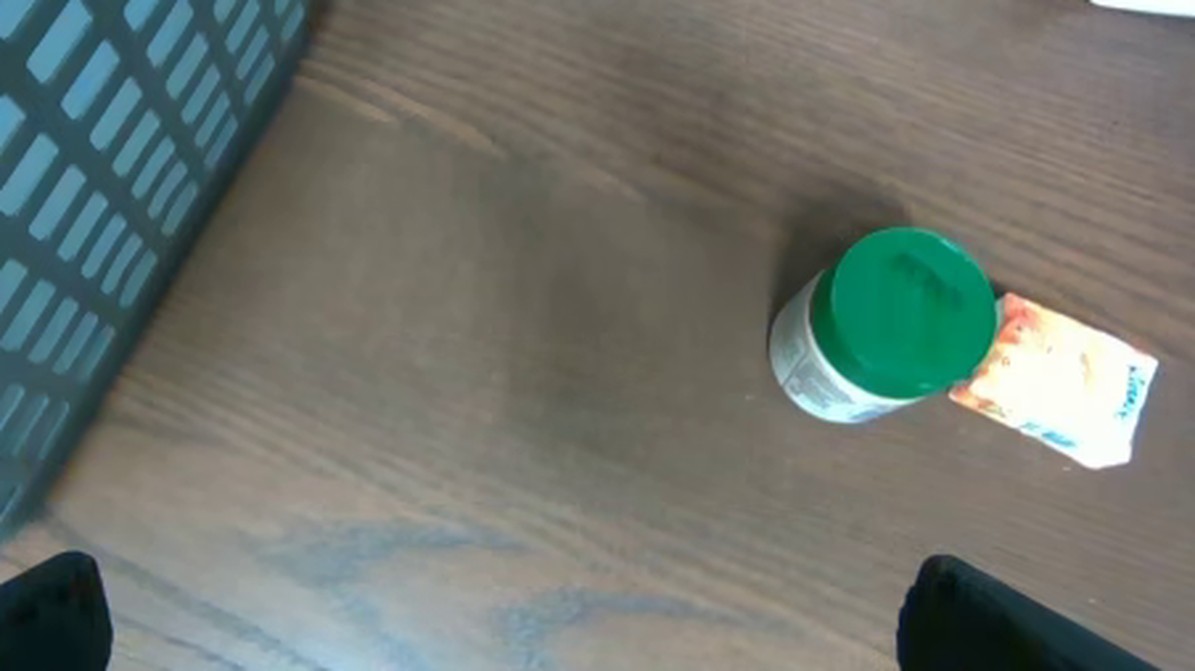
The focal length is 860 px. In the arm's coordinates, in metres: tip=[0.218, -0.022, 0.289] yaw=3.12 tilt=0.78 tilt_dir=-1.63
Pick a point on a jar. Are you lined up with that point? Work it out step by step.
Jar: pixel (881, 331)
Going straight down, the gripper lands at: (473, 593)
Gap right in the picture ≈ 0.156 m
Gap up in the picture ≈ 0.096 m
Picture right, in the arm's axes = (cos(yaw), sin(yaw)) = (cos(3.12), sin(3.12)) = (-1.000, 0.022)
Picture up, in the arm's axes = (-sin(yaw), cos(yaw)) = (-0.022, -1.000)
Move = gap right × picture right + gap up × picture up = 0.156 × (-1.000, 0.022) + 0.096 × (-0.022, -1.000) = (-0.158, -0.093) m
New position = tip + move = (0.218, -0.022) + (-0.158, -0.093) = (0.060, -0.115) m
Distance to move = √((-0.158)² + (-0.093)²) = 0.183 m
Lined up (within 0.02 m)? 0.183 ≥ 0.02, so no
